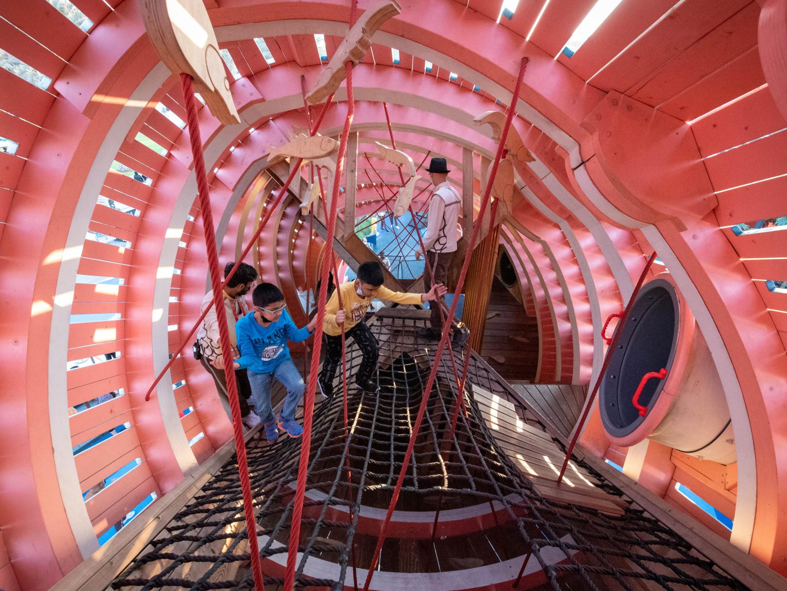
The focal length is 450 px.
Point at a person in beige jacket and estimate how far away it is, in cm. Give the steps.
Location: (214, 338)
Opposite edges: (228, 262), (228, 416)
Span in pixels = 416 - 262 = 154 px
True span ≈ 121.3 cm
Distance = focal length · true span / span in pixels = 450 · 121.3 / 154 = 354.4 cm
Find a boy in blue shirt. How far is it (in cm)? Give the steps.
Location: (272, 358)
Opposite edges: (263, 283), (278, 436)
Span in pixels = √((278 - 263)² + (436 - 283)²) = 154 px
True span ≈ 112.5 cm
Distance = focal length · true span / span in pixels = 450 · 112.5 / 154 = 328.7 cm
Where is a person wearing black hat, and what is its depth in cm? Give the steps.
Location: (439, 236)
Opposite edges: (434, 339), (445, 158)
Span in pixels = √((445 - 434)² + (339 - 158)²) = 181 px
True span ≈ 192.2 cm
Distance = focal length · true span / span in pixels = 450 · 192.2 / 181 = 477.8 cm
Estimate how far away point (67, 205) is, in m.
2.582
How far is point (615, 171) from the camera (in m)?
2.319
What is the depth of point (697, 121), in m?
2.392
